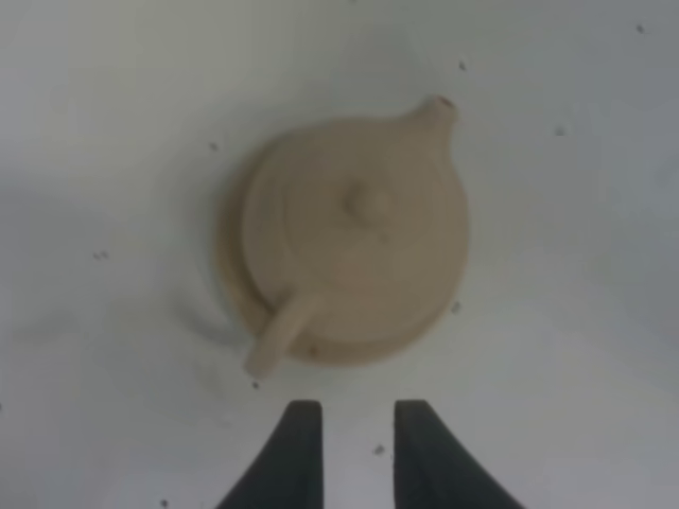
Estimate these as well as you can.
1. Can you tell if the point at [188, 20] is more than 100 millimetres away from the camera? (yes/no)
Yes
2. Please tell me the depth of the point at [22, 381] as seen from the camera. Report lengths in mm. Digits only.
254
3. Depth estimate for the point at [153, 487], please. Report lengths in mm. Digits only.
255
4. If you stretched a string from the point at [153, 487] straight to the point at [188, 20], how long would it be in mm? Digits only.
195
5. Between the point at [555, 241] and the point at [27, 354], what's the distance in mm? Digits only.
226
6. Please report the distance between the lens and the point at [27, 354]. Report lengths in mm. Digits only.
256
